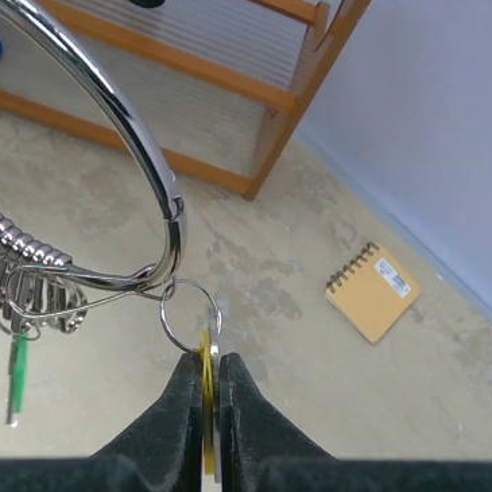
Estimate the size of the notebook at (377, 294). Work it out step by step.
Physical span ≈ 8.3 cm
Edge pixels: (346, 264), (398, 315)
Span in pixels = √((398 - 346)² + (315 - 264)²) = 73 px
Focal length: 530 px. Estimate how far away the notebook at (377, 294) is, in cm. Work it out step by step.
Depth = focal length · physical span / span in pixels = 530 · 8.3 / 73 = 60.3 cm
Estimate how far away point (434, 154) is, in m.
0.602
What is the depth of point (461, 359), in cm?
62.0
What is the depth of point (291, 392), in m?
0.550
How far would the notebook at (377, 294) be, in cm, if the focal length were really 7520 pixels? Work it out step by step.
Depth = focal length · physical span / span in pixels = 7520 · 8.3 / 73 = 855.0 cm
